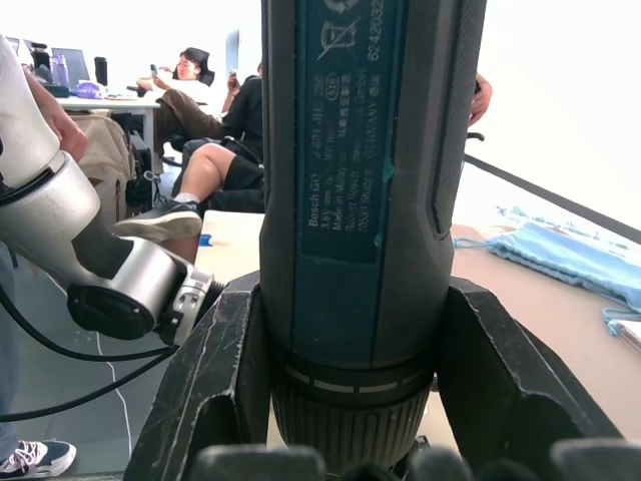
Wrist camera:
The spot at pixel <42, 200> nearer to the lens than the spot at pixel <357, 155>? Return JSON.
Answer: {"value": false}
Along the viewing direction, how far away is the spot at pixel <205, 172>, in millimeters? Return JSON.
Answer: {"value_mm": 1380}
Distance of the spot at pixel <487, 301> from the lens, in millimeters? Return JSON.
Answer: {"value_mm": 72}
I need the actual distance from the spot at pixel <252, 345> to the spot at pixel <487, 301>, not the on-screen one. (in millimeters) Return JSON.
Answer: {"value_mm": 43}
